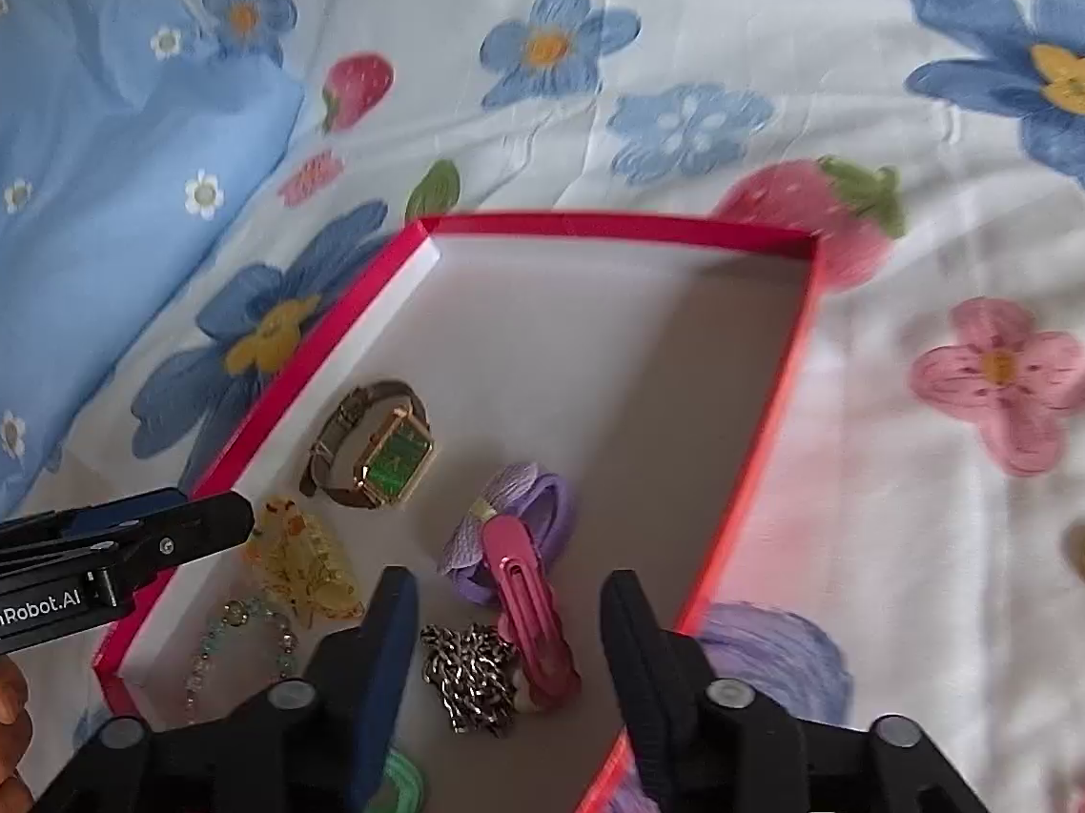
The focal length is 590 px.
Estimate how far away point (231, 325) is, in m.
0.424
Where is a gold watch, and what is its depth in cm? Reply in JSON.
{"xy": [381, 460], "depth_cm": 22.0}
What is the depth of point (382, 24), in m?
0.484
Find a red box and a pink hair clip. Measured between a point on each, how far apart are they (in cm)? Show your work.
Red box: pixel (751, 463), depth ≈ 14.5 cm
Pink hair clip: pixel (534, 607), depth ≈ 16.4 cm
Difference in the image plane ≈ 7.0 cm
Depth difference = 16.4 - 14.5 = 1.9 cm
Total distance = √(difference in the image plane² + depth difference²) = √(7.0² + 1.9²) = 7.3 cm
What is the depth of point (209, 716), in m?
0.198
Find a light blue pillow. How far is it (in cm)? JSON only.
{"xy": [43, 179], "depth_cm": 52.5}
